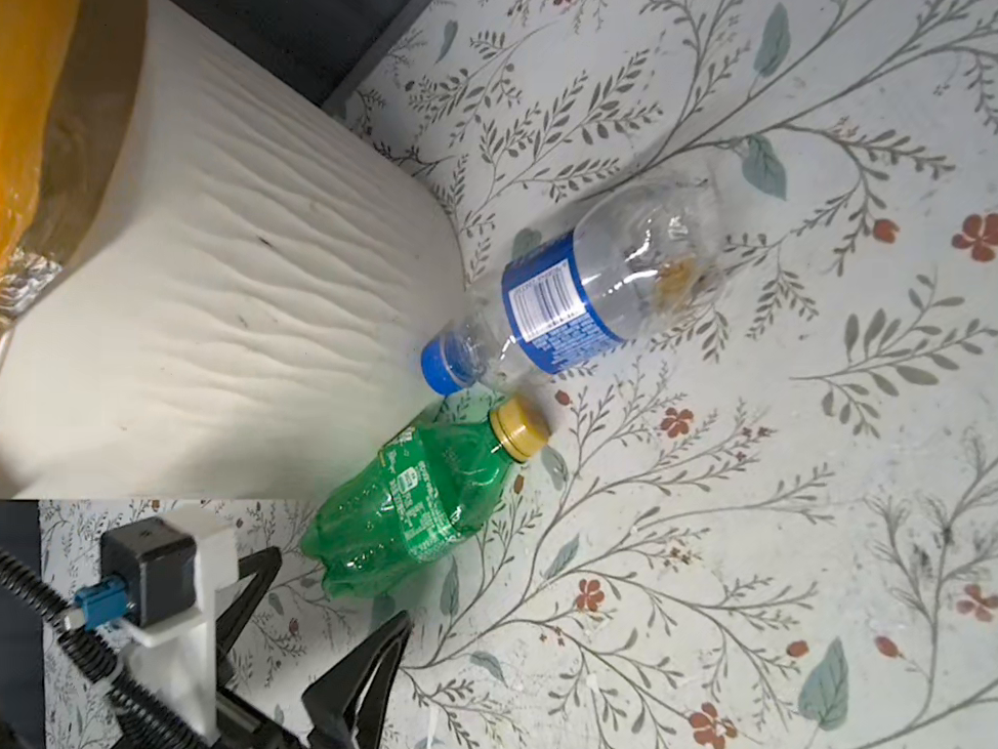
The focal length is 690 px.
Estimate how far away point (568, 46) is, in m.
0.39
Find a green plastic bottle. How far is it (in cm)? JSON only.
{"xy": [424, 495], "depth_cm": 37.4}
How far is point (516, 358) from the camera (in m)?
0.33
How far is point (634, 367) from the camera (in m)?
0.34
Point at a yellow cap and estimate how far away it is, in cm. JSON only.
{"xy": [520, 427], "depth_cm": 35.4}
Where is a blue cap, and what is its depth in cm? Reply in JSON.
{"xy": [438, 371], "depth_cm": 37.6}
